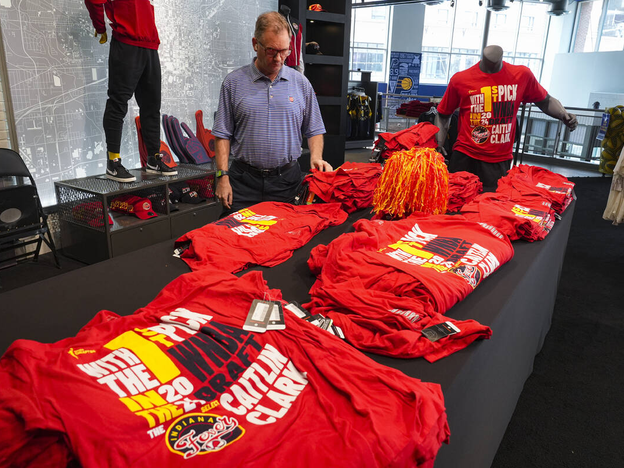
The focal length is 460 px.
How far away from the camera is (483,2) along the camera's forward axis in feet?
38.4

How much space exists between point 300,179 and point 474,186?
0.98m

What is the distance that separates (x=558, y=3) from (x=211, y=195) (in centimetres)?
1024

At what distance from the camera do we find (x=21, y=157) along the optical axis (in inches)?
138

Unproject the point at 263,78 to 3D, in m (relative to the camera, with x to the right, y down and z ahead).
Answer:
(-0.25, -0.81, 2.39)

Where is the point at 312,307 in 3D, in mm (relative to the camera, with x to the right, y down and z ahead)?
(2, 188, 1170)

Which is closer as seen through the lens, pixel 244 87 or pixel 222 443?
pixel 222 443

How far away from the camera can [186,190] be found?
4228 mm

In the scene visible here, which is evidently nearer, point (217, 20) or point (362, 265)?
point (362, 265)

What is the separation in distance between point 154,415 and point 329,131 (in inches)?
221

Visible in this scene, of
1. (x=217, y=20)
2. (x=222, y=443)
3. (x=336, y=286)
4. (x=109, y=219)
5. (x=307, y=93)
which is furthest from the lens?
(x=217, y=20)

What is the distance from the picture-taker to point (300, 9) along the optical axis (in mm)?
5324

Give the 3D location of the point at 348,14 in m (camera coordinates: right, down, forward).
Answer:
(0.47, -2.76, 5.73)

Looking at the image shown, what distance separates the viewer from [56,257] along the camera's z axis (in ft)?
11.4

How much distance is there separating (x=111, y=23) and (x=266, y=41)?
1.85m

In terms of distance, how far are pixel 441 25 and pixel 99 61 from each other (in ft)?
37.2

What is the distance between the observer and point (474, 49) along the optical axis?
13177mm

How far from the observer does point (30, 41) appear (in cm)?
341

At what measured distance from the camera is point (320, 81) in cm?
601

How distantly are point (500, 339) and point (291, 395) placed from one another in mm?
761

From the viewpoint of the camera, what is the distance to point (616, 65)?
978cm

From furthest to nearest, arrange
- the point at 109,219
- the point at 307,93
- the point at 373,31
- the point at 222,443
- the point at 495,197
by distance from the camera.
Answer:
the point at 373,31 > the point at 109,219 > the point at 307,93 > the point at 495,197 > the point at 222,443
